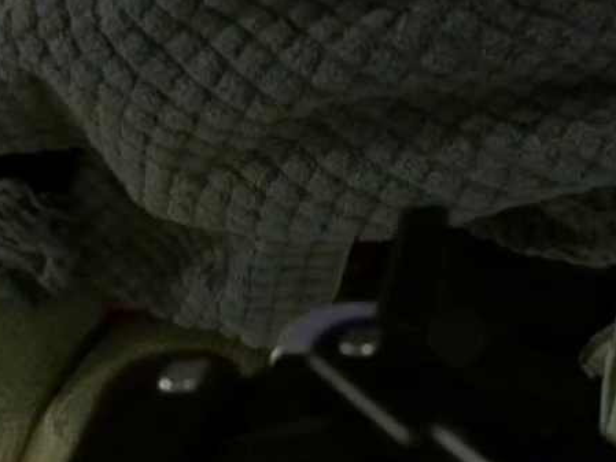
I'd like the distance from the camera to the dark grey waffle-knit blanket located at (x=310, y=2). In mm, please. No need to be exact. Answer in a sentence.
The distance from the camera to the dark grey waffle-knit blanket located at (x=310, y=2) is 370 mm.
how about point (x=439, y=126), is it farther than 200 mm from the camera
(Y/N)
Y.
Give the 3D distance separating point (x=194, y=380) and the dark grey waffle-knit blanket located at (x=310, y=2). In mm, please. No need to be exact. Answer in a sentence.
The segment joining point (x=194, y=380) and the dark grey waffle-knit blanket located at (x=310, y=2) has a length of 275 mm.
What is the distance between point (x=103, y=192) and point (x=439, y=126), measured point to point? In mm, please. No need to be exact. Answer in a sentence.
A string stretched from point (x=103, y=192) to point (x=439, y=126) would measure 276 mm.
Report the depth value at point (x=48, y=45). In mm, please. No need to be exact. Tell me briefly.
The camera sees point (x=48, y=45) at a depth of 423 mm.
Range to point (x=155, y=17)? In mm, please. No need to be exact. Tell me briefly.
The camera is separated from point (x=155, y=17) by 389 mm.
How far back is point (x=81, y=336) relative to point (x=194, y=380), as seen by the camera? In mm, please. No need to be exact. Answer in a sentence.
Seen from the camera, point (x=81, y=336) lies further off than point (x=194, y=380) by about 572 mm.
